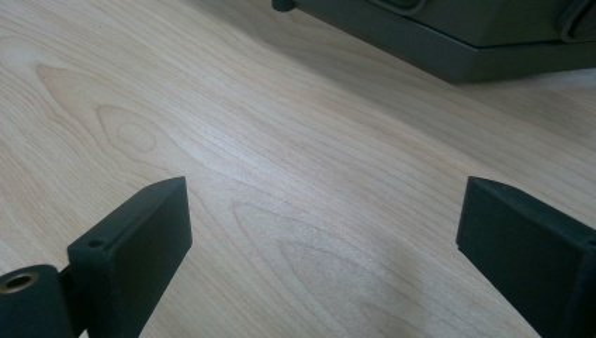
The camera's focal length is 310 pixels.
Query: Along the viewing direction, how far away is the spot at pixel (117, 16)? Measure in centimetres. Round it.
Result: Around 19 centimeters.
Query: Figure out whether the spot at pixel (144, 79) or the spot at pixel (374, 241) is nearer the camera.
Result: The spot at pixel (374, 241).
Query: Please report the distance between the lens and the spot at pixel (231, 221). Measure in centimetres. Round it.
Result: Around 13 centimeters.
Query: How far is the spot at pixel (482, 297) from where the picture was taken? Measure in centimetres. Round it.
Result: Around 11 centimeters.
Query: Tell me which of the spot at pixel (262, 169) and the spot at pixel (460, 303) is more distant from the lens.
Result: The spot at pixel (262, 169).
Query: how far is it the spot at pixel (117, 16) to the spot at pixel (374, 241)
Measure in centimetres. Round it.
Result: Around 20 centimeters.
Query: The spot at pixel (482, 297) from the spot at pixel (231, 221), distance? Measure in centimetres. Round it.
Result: Around 10 centimeters.
